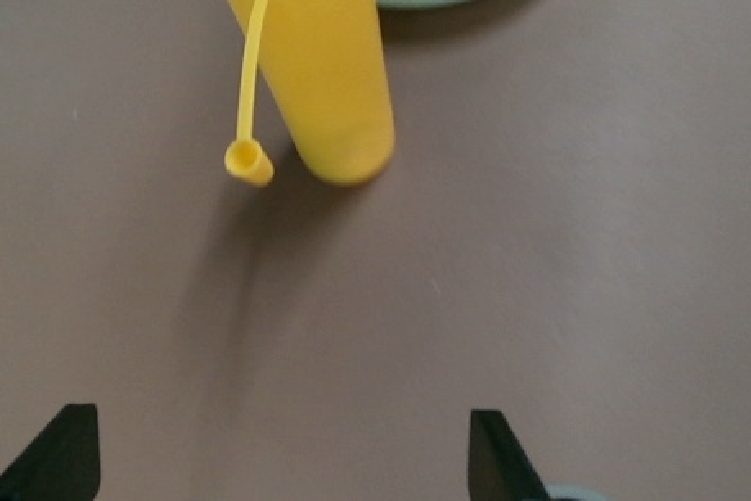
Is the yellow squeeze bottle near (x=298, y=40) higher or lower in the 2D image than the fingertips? higher
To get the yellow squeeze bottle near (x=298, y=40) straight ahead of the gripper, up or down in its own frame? up
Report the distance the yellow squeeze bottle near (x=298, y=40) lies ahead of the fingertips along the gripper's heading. 46 mm
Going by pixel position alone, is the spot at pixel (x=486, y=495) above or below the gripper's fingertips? below
